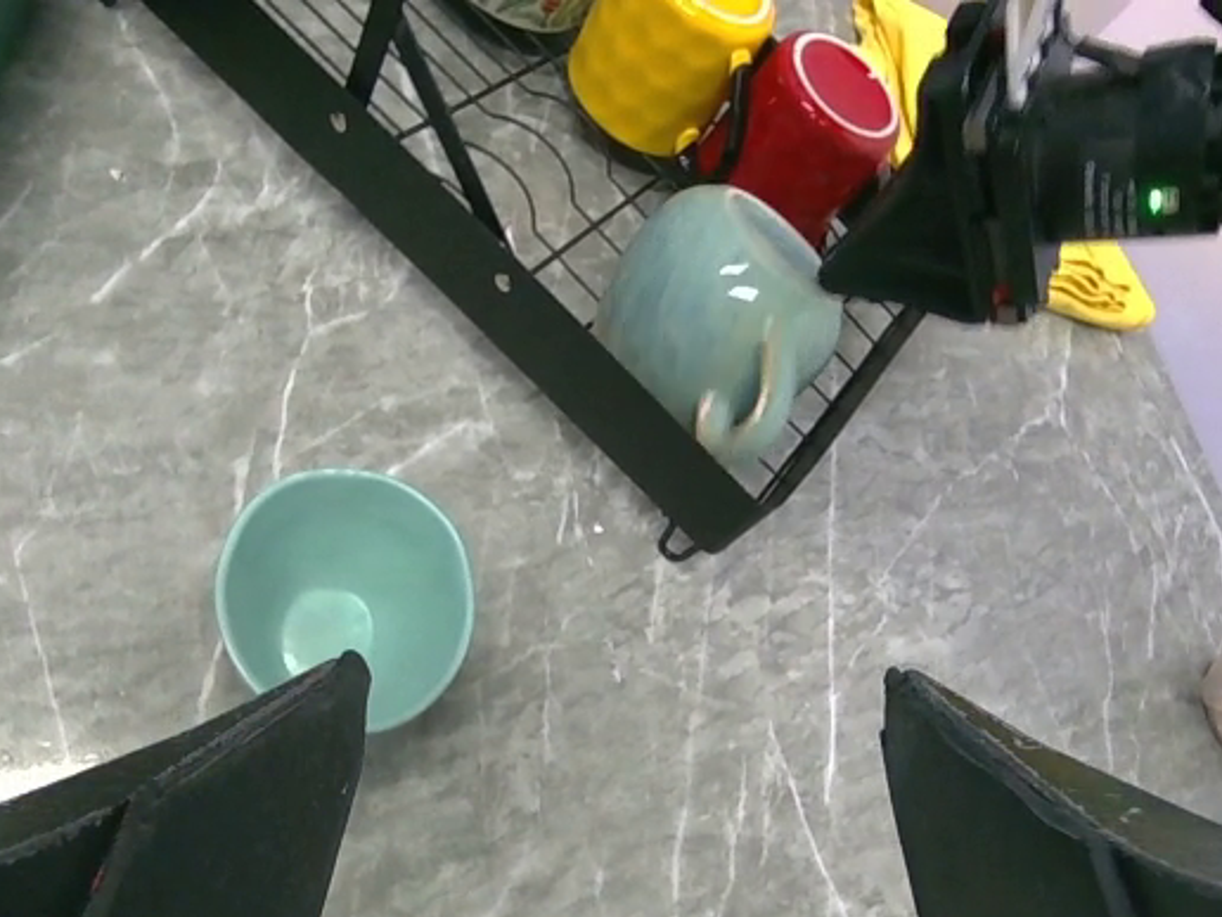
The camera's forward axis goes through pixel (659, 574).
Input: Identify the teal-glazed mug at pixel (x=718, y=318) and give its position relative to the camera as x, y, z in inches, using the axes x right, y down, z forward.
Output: 1.0, -4.3, 15.6
